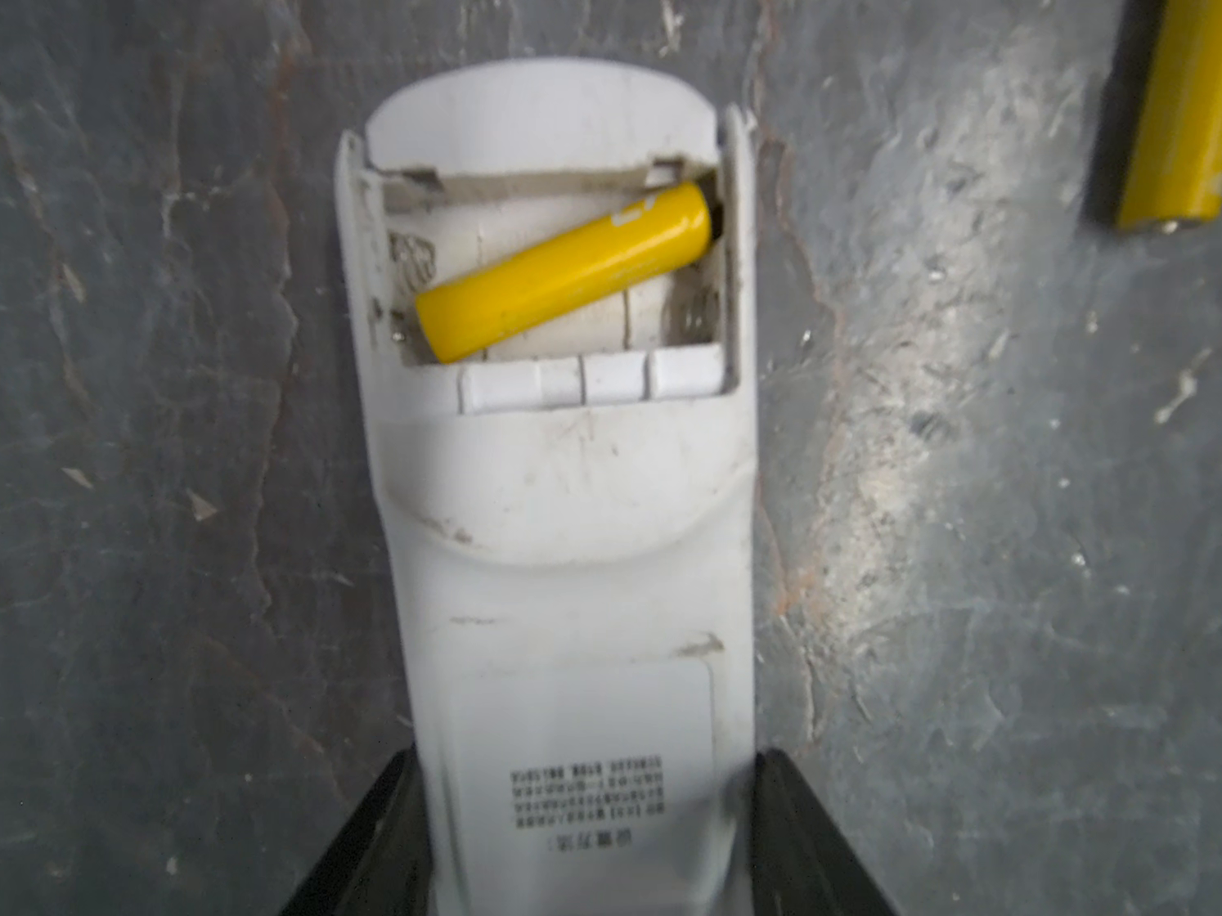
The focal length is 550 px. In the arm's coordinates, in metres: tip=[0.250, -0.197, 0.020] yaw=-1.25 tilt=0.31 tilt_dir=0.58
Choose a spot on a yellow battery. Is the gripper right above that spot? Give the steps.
Yellow battery: at (648, 240)
Spot straight below the gripper: (585, 792)
Error right in the image: about 0.009 m
Error up in the image: about 0.083 m
Image right, in the arm's axes = (cos(yaw), sin(yaw)) = (cos(-1.25), sin(-1.25)) = (0.315, -0.949)
Image up, in the arm's axes = (-sin(yaw), cos(yaw)) = (0.949, 0.315)
Move = error right * image right + error up * image up = 0.009 * (0.315, -0.949) + 0.083 * (0.949, 0.315) = (0.082, 0.018) m
Target = tip + move = (0.250, -0.197) + (0.082, 0.018) = (0.332, -0.179) m
Distance to move = sqrt(0.082^2 + 0.018^2) = 0.084 m
Lined up (within 0.02 m)? 0.084 >= 0.02, so no
